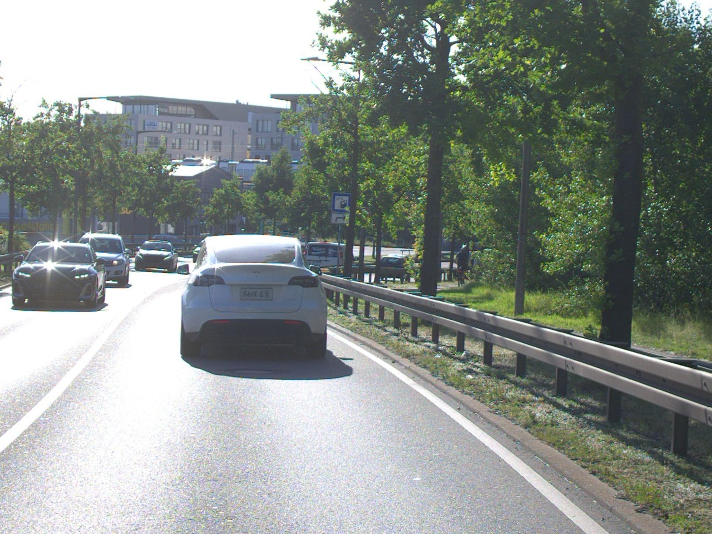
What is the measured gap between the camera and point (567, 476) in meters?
10.2

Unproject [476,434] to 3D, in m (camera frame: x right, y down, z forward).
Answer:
(0.96, 1.33, 12.43)

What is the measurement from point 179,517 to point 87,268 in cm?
2692

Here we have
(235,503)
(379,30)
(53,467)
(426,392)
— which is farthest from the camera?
(379,30)

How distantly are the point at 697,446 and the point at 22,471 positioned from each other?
15.1 ft

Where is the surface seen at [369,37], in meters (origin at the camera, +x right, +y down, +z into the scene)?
(0.24, -4.11, 27.96)

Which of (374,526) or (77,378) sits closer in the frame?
(374,526)

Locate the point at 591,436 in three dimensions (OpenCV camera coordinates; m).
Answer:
(1.72, 1.23, 11.39)

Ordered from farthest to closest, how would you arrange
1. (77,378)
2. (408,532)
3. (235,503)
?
1. (77,378)
2. (235,503)
3. (408,532)

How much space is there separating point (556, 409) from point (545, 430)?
64.7 inches

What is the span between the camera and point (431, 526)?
841 cm

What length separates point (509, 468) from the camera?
10.5 m

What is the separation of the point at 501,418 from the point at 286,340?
6.31 m

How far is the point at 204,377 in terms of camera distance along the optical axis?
1715cm

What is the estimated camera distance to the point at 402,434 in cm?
1240

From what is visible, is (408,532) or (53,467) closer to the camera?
(408,532)

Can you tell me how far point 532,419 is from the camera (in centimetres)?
1270

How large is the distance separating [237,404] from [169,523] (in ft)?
20.0

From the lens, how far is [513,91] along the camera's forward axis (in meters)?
27.0

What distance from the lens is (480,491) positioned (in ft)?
31.5

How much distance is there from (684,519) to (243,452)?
3.86 m

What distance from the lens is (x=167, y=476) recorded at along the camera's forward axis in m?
10.0

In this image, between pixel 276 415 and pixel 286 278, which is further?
pixel 286 278
